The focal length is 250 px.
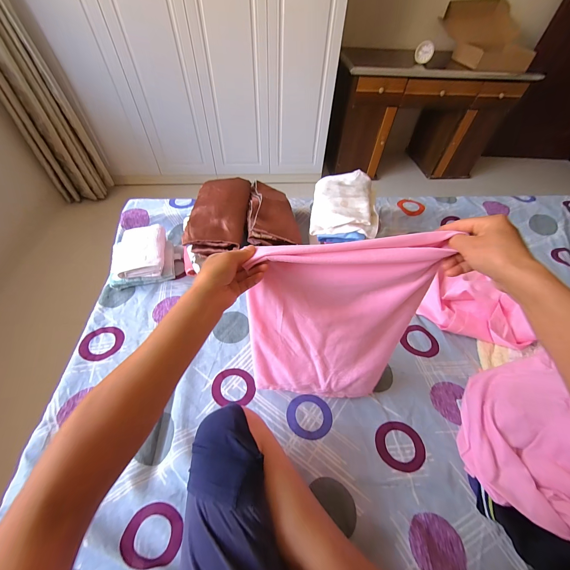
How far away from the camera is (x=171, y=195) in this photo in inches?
67.34

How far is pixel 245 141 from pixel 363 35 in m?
1.442

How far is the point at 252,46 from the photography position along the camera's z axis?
1.188 meters

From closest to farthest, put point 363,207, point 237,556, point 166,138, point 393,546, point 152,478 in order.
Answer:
point 237,556 < point 393,546 < point 152,478 < point 363,207 < point 166,138

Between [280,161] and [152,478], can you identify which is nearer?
[152,478]

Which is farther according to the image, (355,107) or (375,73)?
(355,107)

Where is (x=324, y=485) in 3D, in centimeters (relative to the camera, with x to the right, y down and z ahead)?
(7.4, 37.9, 48.1)

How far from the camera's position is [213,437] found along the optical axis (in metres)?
0.384

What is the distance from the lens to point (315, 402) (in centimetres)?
55.4

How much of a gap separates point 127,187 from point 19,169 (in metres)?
0.481

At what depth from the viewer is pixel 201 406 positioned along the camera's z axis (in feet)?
1.798

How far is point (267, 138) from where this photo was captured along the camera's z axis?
1.500 m

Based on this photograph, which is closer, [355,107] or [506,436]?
[506,436]

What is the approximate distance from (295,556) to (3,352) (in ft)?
4.985

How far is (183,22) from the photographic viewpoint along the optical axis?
111.6cm

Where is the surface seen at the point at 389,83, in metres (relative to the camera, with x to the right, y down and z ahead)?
(0.546, -1.051, 1.326)

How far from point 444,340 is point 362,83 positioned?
1372mm

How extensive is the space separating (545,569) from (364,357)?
43.4 cm

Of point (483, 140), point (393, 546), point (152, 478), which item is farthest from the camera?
point (483, 140)

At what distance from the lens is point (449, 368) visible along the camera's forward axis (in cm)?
61.3

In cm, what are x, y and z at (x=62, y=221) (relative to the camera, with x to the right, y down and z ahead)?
(-127.1, -36.6, 145.7)

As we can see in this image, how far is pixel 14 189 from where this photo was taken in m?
1.249

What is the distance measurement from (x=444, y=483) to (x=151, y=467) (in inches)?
21.83
